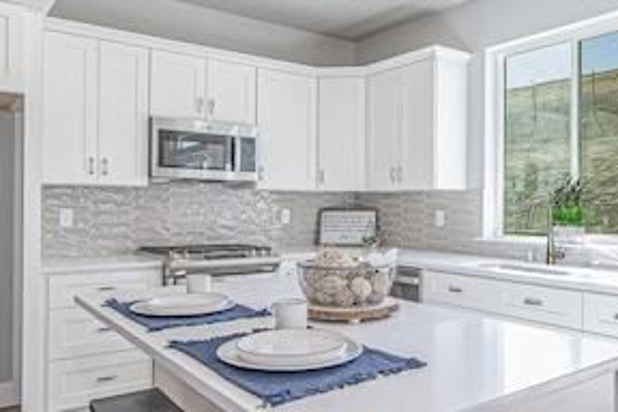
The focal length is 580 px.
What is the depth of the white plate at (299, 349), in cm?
130.2
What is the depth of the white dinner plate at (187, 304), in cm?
179.0
